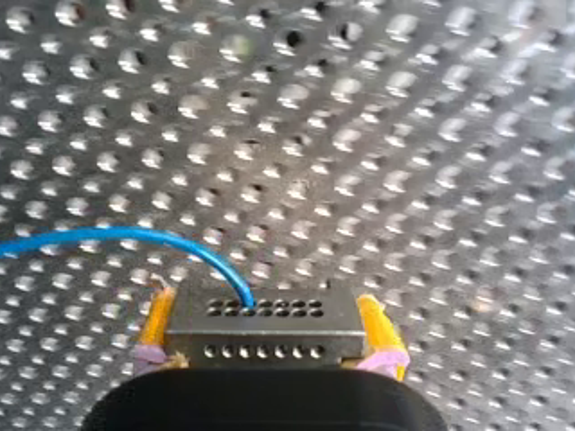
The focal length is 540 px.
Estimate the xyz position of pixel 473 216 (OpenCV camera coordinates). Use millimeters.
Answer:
(77, 0, 230)

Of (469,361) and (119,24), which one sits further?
(469,361)

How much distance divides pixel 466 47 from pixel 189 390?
16.5 centimetres

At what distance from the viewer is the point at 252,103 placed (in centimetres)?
21.2

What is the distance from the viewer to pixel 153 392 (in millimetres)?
79

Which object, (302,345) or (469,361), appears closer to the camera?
(302,345)

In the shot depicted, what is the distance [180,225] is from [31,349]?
12.1cm

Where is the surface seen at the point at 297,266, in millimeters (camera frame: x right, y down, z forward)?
(5, 24, 249)

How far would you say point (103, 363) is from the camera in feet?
0.940

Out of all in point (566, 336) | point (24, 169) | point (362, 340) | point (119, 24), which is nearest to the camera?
point (362, 340)

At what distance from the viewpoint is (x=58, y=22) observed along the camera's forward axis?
20.1cm

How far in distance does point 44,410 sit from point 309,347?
261 millimetres

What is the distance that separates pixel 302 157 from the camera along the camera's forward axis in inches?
8.72

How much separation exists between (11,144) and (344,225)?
5.78 inches

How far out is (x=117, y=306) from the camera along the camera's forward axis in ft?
0.880

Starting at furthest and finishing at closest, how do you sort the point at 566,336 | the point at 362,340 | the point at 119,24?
the point at 566,336 > the point at 119,24 > the point at 362,340

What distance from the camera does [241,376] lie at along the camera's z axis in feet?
0.273

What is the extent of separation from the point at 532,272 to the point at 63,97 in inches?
8.30

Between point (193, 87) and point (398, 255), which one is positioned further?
point (398, 255)

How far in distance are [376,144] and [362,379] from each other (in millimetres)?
146

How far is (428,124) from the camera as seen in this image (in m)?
0.212

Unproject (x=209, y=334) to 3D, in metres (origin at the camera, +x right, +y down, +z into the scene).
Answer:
(-0.016, 0.024, 0.109)

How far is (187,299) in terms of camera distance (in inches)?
4.70
